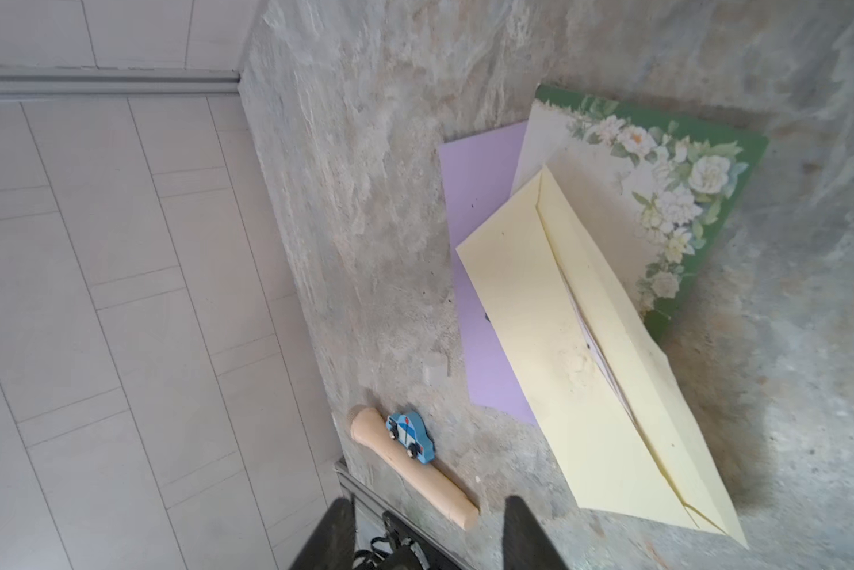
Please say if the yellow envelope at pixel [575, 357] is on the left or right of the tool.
Right.

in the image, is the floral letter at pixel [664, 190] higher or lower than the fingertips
Higher.

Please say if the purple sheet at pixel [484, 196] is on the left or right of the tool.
Right.

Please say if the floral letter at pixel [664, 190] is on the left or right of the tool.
Right.

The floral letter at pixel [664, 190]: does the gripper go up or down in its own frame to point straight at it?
Up.

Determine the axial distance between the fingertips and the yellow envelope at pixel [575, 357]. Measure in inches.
6 inches.

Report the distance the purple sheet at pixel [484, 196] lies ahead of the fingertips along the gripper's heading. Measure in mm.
236 millimeters.

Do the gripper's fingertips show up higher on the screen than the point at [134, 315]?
No.

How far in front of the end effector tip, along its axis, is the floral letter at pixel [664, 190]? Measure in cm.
13 centimeters.

